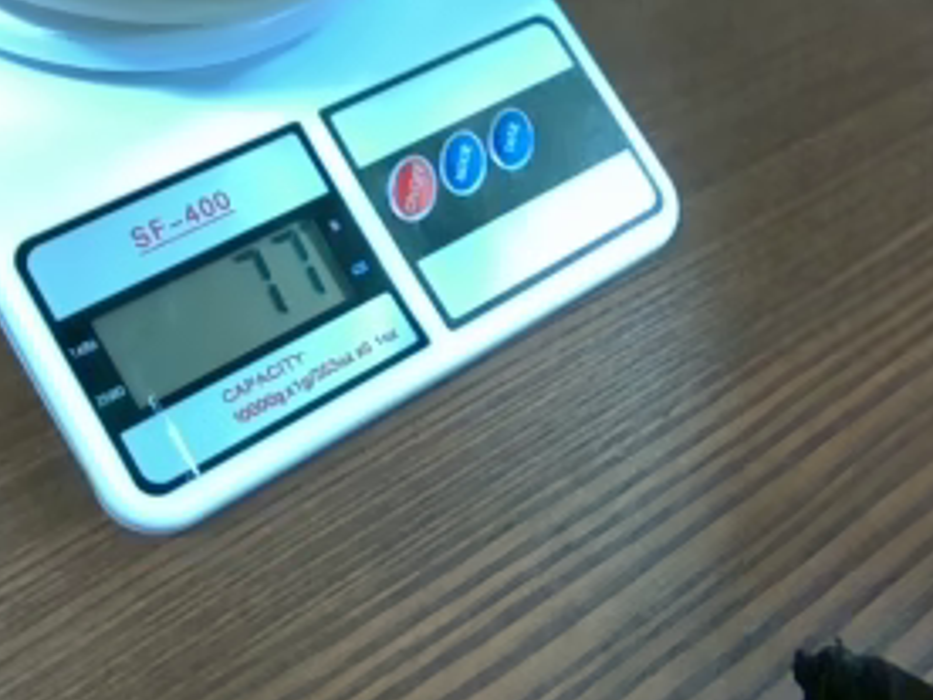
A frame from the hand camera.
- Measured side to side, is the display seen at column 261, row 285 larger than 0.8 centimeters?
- Yes.
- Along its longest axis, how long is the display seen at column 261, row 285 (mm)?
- Roughly 50 millimeters at its longest.
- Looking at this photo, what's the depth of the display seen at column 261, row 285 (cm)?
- Approximately 22.4 centimeters.
